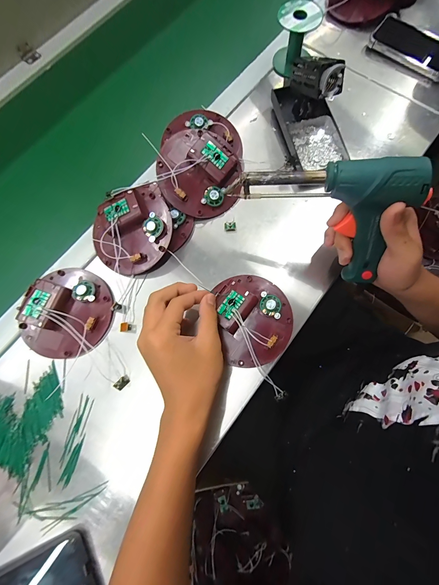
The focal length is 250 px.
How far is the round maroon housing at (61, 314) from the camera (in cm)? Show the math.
Opposite edges: (17, 314), (115, 314)
Actual size ≈ 12.9 cm
Apparent size = 115 − 17 = 98 px
Depth = focal length × actual size ÷ apparent size = 250 × 12.9 ÷ 98 = 32.9 cm
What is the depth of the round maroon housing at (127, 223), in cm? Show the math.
Opposite edges: (131, 188), (130, 276)
Actual size ≈ 12.4 cm
Apparent size = √((131 − 130)² + (276 − 188)²) = 88 px
Depth = focal length × actual size ÷ apparent size = 250 × 12.4 ÷ 88 = 35.2 cm
